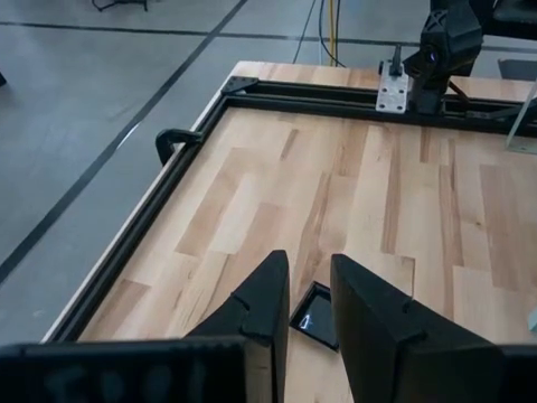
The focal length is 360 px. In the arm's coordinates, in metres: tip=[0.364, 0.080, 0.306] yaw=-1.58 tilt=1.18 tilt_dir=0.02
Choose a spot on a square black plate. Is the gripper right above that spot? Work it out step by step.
Square black plate: pixel (312, 319)
Going straight down, the gripper lands: below the image
Offset right in the image ≈ 0.007 m
Offset up in the image ≈ 0.144 m
Image right, in the arm's axes = (cos(yaw), sin(yaw)) = (cos(-1.58), sin(-1.58)) = (-0.009, -1.000)
Image up, in the arm's axes = (-sin(yaw), cos(yaw)) = (1.000, -0.009)
Move = offset right × image right + offset up × image up = 0.007 × (-0.009, -1.000) + 0.144 × (1.000, -0.009) = (0.144, -0.008) m
Goal = tip + move = (0.364, 0.080) + (0.144, -0.008) = (0.508, 0.072) m
Distance to move = √(0.144² + (-0.008)²) = 0.144 m
Lined up (within 0.02 m)? 0.144 ≥ 0.02, so no
